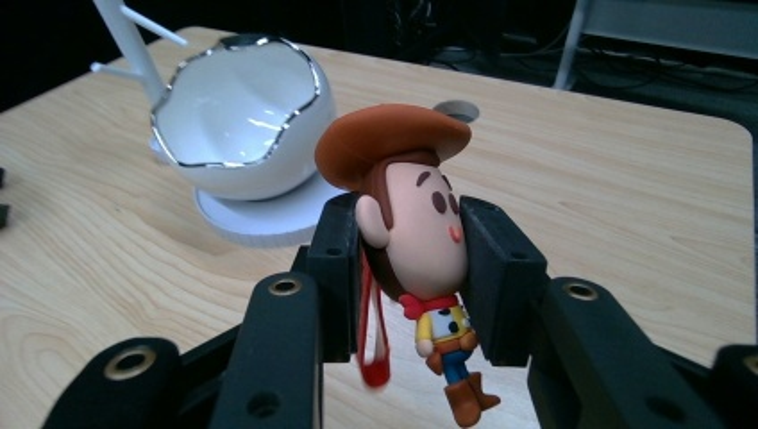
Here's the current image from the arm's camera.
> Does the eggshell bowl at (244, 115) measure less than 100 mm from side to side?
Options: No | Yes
No
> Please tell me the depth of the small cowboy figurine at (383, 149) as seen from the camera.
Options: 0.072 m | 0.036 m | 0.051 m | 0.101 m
0.101 m
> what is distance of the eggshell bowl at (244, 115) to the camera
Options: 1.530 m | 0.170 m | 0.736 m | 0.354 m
0.354 m
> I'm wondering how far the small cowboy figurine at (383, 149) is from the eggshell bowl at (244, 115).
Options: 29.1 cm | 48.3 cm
29.1 cm
